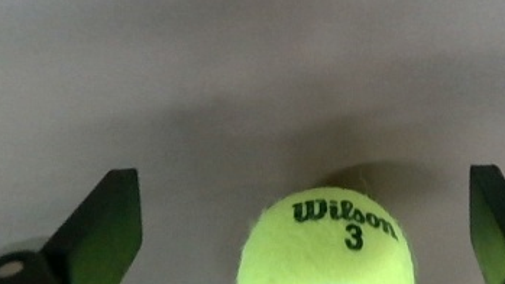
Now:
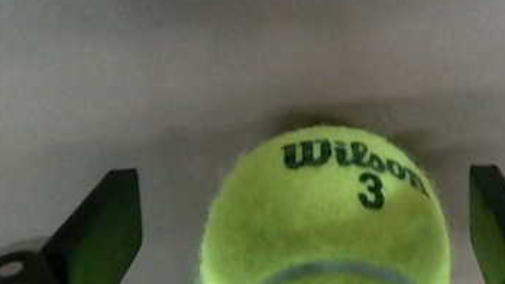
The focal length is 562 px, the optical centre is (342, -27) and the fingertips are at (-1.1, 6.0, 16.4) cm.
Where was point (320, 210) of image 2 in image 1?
[318, 252]
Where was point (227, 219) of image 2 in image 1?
[255, 259]
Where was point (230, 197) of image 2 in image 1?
[256, 243]
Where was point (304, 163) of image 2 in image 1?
[307, 217]
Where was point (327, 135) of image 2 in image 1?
[324, 196]
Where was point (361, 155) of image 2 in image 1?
[347, 211]
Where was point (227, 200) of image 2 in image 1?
[254, 245]
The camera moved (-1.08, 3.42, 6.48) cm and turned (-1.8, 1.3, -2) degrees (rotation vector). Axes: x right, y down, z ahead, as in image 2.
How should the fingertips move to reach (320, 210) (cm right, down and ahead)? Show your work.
Match in image 1: (318, 252)
Lens distortion: small
With the camera's turn undone = (318, 252) rotated by (1.8, -1.3, 2) degrees = (296, 229)
Parallax in x = 296 − 320 = -24 px
Pixels from centre = 296 − 342 = -46 px
Depth = (focal length × move right − pixels from centre × move ahead) ÷ parallax = (562 × (-1.08) − (-46) × 6.48) ÷ (-24) = (-606.96 − (-298.08)) ÷ (-24) = -308.88 ÷ (-24) = 12.9 cm
Right of the camera = (x − centre x) × depth ÷ focal length = (320 − 342) × 12.9 ÷ 562 = -0.5 cm
Down from the camera = (y − centre y) × depth ÷ focal length = (210 − (-27)) × 12.9 ÷ 562 = 5.4 cm
Offset = (right, down, depth) − fingertips = (-0.5, 5.4, 12.9) − (-1.1, 6.0, 16.4) = (0.6, -0.6, -3.5) cm
Would the fingertips close on that exact spot? maybe
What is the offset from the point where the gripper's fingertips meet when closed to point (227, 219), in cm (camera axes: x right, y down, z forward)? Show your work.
Match in image 1: (255, 259)
Lens distortion: small, but the shift is too small to rely on once the turn is undone
Depth by eye ≈ 14.4 cm
Right of the camera = (x − centre x) × depth ÷ focal length = (227 − 342) × 14.4 ÷ 562 = -2.9 cm
Down from the camera = (y − centre y) × depth ÷ focal length = (219 − (-27)) × 14.4 ÷ 562 = 6.3 cm
Offset = (right, down, depth) − fingertips = (-2.9, 6.3, 14.4) − (-1.1, 6.0, 16.4) = (-1.8, 0.3, -2.0) cm
Would the fingertips close on that exact spot? yes
